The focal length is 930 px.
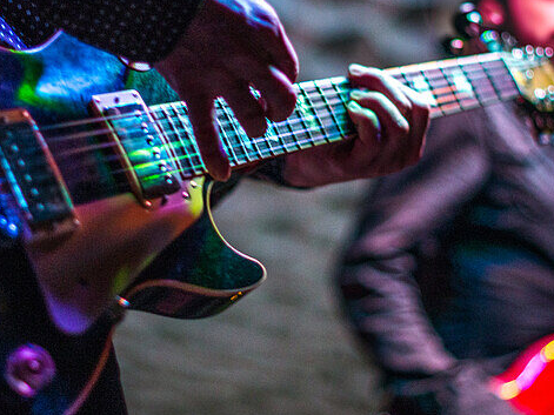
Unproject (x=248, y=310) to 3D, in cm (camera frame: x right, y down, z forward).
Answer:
(-10, 37, 334)

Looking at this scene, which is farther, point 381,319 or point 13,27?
point 381,319

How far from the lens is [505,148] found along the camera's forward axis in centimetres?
199

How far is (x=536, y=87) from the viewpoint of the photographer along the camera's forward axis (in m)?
1.59

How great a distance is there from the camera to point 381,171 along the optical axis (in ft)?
4.08

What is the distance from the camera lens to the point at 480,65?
4.81ft

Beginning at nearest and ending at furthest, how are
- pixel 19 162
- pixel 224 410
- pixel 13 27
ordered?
1. pixel 19 162
2. pixel 13 27
3. pixel 224 410

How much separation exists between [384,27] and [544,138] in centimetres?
198

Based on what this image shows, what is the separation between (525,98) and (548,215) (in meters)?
0.49

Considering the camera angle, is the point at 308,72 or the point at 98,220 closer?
the point at 98,220

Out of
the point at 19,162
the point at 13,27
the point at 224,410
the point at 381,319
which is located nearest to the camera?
the point at 19,162

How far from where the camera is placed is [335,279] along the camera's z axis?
198 centimetres

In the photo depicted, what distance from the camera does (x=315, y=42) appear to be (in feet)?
11.1

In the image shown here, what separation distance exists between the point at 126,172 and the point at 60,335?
18 centimetres

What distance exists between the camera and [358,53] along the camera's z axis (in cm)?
348

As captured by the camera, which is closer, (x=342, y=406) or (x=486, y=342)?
(x=486, y=342)

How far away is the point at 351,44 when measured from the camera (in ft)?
11.4

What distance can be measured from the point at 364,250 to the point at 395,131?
70 cm

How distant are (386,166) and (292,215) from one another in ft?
7.39

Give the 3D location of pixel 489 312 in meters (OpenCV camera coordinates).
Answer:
(0.44, 0.22, 1.93)

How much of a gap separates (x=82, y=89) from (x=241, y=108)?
0.59 feet

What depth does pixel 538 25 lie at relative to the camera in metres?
2.09

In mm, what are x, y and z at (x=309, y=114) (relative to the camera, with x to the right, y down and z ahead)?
(41, -115, 1158)
